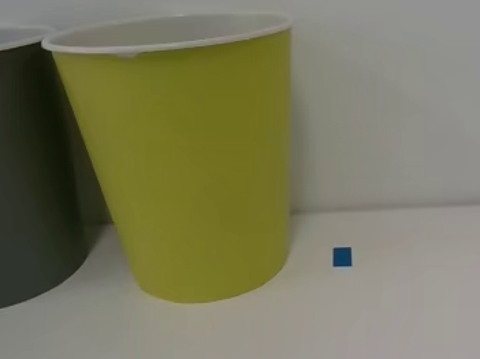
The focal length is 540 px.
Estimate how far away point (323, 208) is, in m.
0.65
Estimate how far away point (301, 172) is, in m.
0.63
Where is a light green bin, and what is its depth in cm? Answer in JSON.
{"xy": [193, 153], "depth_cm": 41.1}
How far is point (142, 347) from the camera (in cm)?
43.9
